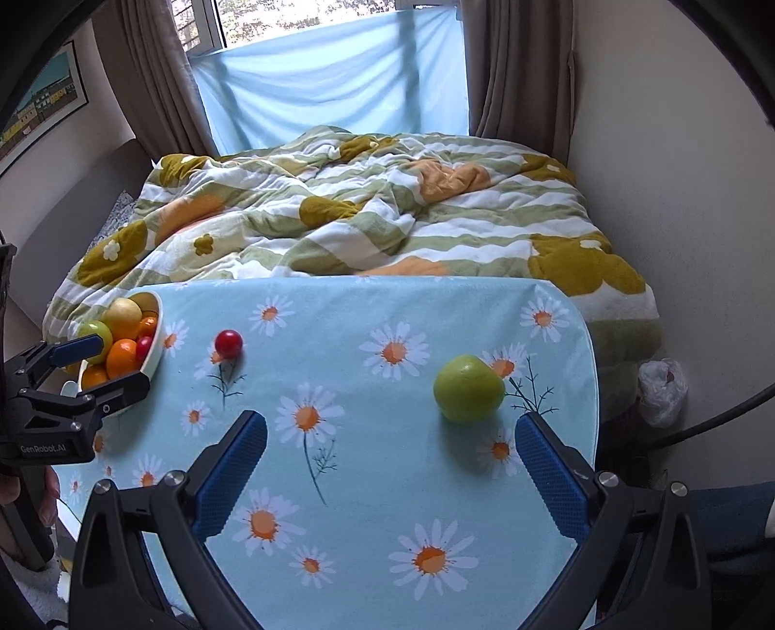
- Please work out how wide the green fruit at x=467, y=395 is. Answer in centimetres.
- 5.4 cm or so.
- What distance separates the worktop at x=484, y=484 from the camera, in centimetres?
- I'd say 19.6 cm.
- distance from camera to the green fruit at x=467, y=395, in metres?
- 0.197 m, roughly.
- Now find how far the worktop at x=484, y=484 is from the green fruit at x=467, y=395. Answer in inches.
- About 2.9 in, straight-line.
